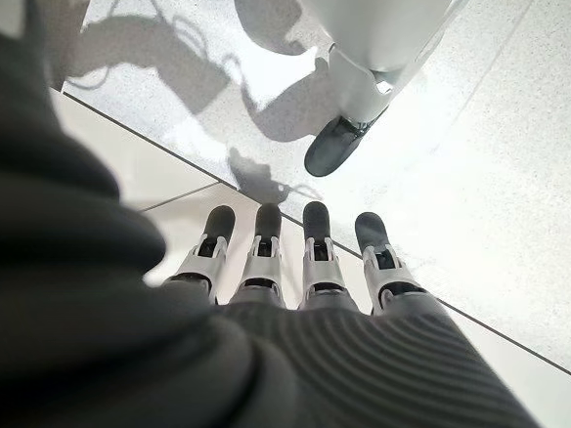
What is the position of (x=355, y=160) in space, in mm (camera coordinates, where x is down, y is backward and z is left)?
(-96, -546, -124)

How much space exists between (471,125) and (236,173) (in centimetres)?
40.5

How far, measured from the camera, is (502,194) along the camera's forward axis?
21.32 inches

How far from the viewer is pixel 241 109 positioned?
1.794 feet

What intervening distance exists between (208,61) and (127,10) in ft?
0.578

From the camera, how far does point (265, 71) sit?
535 millimetres

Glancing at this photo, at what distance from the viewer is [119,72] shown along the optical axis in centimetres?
55.5

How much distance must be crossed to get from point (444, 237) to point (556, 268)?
0.186 meters

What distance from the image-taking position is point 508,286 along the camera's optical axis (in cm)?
56.3

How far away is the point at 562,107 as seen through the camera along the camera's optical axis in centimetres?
50.9

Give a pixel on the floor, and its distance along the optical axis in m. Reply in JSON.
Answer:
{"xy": [507, 180], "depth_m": 0.536}

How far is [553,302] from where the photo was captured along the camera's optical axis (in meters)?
0.563

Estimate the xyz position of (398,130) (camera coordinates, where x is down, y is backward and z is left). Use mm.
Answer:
(-144, -532, -192)

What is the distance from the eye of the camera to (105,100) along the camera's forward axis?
56.1 cm

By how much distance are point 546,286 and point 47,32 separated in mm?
1001
